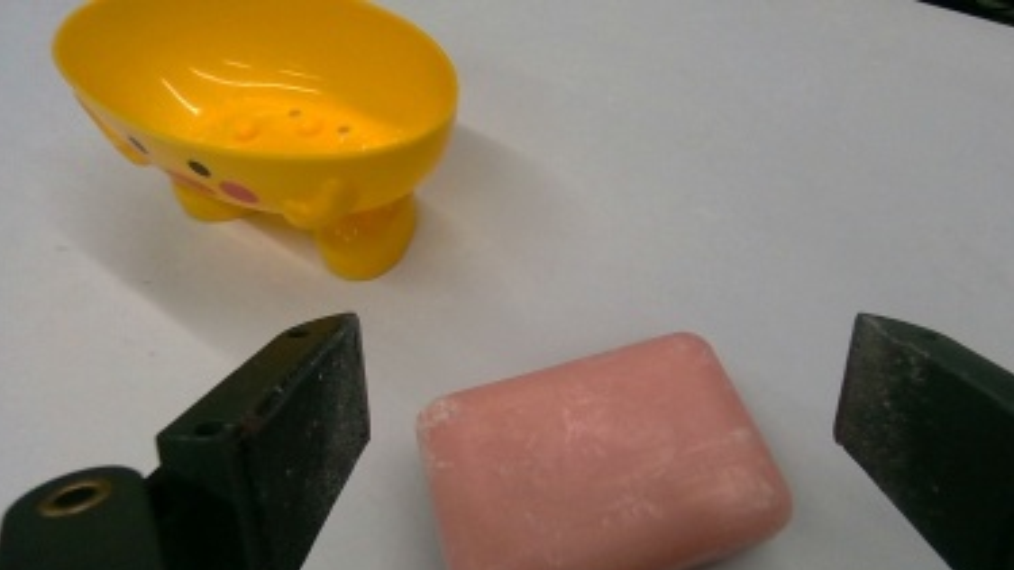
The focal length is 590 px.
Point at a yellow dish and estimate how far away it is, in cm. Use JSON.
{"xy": [282, 101], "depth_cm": 20.3}
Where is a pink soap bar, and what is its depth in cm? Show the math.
Pixel: (604, 476)
Opposite edges: (439, 528), (750, 417)
Span in the image = sqrt((750 - 439)**2 + (528 - 417)**2) = 330 px
Actual span ~ 7.4 cm
Distance = focal length * actual span / span in the image = 590 * 7.4 / 330 = 13.2 cm
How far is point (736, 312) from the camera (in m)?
0.188
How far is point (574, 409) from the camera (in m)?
0.137
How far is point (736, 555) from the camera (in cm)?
14.8
